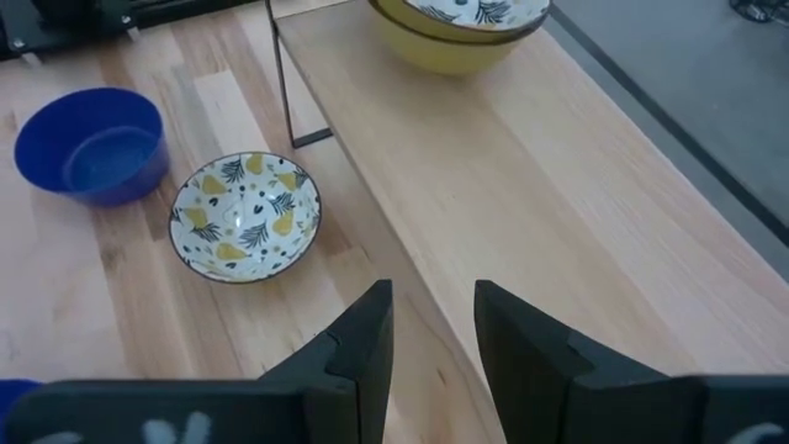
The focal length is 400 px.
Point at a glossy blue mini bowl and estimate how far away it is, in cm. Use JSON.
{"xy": [91, 158], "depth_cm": 39.3}
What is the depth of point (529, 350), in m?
0.071
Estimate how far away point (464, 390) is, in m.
0.329
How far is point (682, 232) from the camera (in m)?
0.245
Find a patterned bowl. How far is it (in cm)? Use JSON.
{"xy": [244, 213], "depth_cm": 37.0}
